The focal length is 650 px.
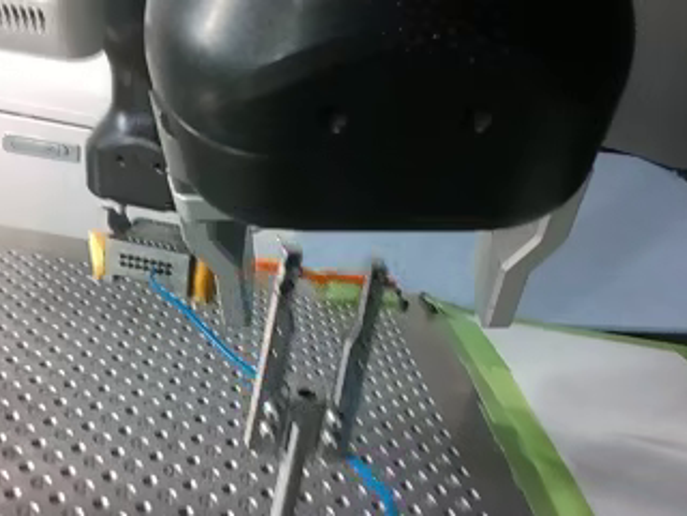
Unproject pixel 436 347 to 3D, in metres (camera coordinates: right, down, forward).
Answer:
(0.081, 0.078, 0.568)

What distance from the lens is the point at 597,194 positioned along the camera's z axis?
1.010 metres

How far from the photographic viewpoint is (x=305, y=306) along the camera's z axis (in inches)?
23.35

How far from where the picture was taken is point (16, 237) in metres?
0.595

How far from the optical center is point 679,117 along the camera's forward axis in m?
1.096

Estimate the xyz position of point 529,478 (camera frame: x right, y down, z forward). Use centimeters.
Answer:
(11.5, 13.6, 40.5)

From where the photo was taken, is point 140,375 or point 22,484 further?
point 140,375

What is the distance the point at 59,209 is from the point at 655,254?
903mm

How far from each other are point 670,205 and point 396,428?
763 mm

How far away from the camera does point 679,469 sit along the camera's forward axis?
483 mm

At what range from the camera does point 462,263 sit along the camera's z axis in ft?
2.666

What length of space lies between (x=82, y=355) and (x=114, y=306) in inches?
3.25

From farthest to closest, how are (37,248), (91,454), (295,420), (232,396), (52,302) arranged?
(37,248) > (52,302) > (232,396) > (91,454) > (295,420)

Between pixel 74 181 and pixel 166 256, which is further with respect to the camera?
pixel 74 181

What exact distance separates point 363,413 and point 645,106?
36.09 inches

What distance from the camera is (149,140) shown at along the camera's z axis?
29.7 centimetres

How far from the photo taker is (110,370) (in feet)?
1.363

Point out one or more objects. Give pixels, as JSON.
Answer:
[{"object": "blue cable", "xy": [202, 327]}]
